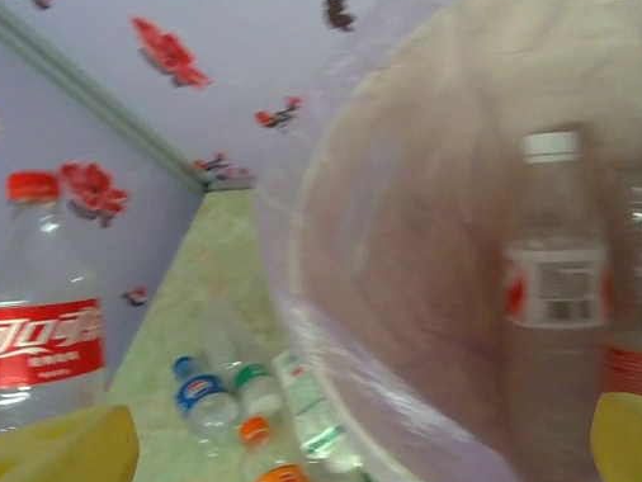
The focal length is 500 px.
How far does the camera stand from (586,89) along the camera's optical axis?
278 mm

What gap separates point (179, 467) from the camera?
599 mm

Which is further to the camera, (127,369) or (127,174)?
(127,174)

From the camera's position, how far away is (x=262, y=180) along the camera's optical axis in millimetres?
243

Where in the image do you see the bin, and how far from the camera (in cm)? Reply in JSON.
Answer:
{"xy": [439, 242], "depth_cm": 32.7}

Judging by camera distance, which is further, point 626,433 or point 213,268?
point 213,268

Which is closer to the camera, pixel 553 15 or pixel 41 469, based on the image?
pixel 41 469

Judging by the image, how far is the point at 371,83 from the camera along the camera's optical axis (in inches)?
10.19

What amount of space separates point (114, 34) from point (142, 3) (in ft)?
0.306

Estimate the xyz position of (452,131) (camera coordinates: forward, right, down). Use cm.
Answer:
(29.2, 7.9, -6.6)

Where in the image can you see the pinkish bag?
[325, 306]

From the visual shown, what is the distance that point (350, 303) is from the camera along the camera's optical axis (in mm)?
246

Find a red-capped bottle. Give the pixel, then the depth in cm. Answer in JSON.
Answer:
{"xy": [38, 293], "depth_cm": 30.4}

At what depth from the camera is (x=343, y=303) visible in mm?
238

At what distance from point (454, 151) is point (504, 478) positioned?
208mm

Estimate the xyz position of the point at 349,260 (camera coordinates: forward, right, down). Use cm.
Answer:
(25.7, 1.5, 1.0)

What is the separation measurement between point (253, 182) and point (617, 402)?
784 mm

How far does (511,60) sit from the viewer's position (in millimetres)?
271

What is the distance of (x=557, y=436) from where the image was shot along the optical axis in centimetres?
30.9

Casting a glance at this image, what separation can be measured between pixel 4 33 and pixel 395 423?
0.769 m
